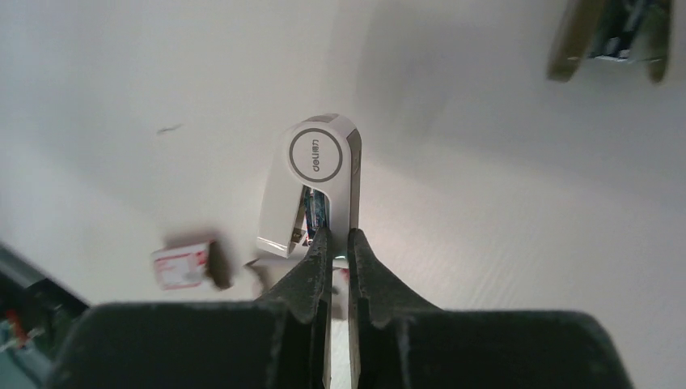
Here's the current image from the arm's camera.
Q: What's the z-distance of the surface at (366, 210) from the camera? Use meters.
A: 0.207 meters
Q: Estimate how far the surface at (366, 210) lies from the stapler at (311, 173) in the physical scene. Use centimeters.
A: 8.0 centimeters
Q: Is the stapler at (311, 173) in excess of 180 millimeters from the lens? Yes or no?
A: No
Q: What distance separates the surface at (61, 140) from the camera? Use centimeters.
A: 30.3 centimeters
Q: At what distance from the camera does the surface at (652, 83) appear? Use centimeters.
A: 13.8 centimeters
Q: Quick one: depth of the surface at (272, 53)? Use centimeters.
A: 19.8 centimeters
